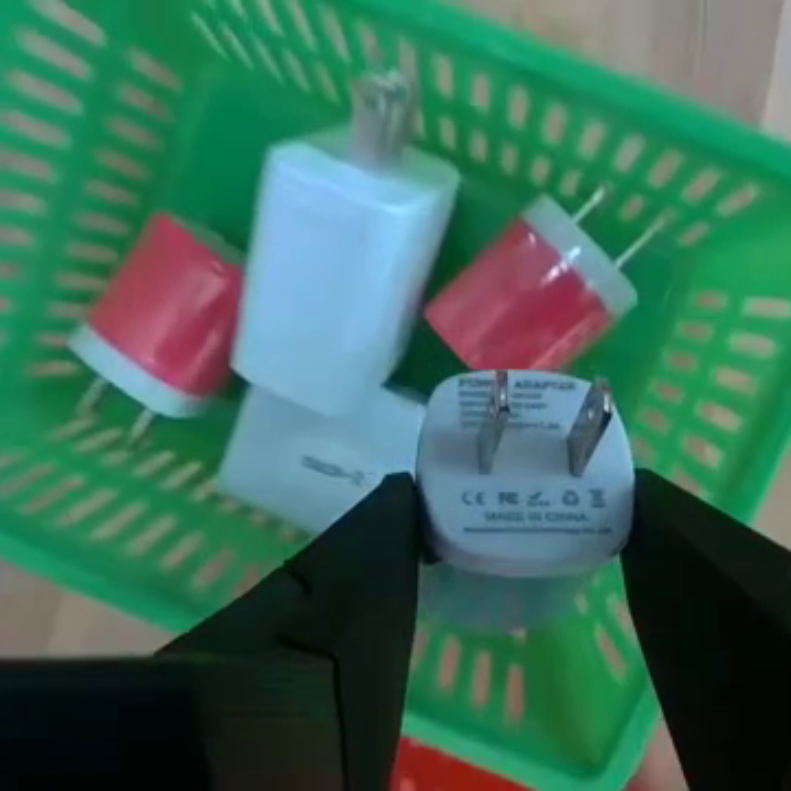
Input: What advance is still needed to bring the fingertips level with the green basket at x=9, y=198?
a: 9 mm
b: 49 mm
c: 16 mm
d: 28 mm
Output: b
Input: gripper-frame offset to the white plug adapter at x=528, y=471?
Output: left 3 mm, then up 13 mm, then back 11 mm
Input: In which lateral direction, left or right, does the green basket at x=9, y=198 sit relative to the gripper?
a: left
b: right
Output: a
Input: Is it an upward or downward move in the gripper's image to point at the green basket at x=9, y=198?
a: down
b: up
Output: b
